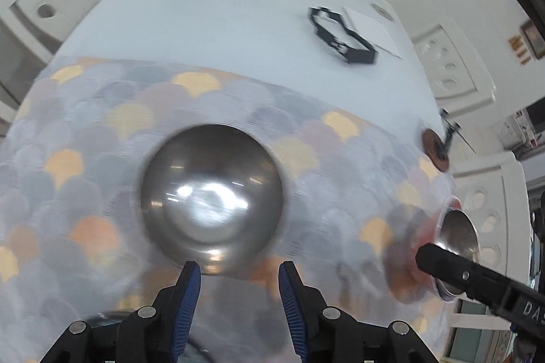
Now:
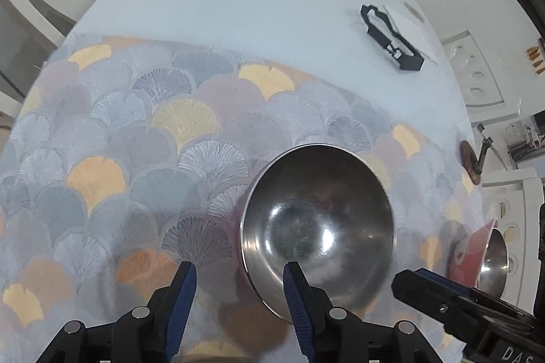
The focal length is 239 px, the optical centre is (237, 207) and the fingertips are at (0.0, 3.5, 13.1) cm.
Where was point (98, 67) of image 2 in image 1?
[72, 83]
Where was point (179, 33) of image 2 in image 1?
[136, 51]
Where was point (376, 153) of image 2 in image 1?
[301, 138]
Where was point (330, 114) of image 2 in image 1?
[252, 106]
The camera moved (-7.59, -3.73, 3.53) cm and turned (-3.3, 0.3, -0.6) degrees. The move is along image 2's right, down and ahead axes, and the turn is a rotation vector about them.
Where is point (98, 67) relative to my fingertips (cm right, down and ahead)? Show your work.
Same point in image 1: (72, 83)
Lens distortion: too large to triangulate
Estimated depth ≈ 18.2 cm
Right of the camera ≈ -14.2 cm
Down from the camera ≈ -14.3 cm
Offset = (right, down, depth) − fingertips = (-14.2, -14.3, 18.2) − (0.0, 3.5, 13.1) = (-14.2, -17.8, 5.1) cm
Between the fingers? no
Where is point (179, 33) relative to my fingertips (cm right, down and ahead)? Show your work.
Same point in image 1: (136, 51)
Lens distortion: too large to triangulate
Estimated depth ≈ 20.8 cm
Right of the camera ≈ -6.5 cm
Down from the camera ≈ -19.3 cm
Offset = (right, down, depth) − fingertips = (-6.5, -19.3, 20.8) − (0.0, 3.5, 13.1) = (-6.5, -22.8, 7.7) cm
Between the fingers? no
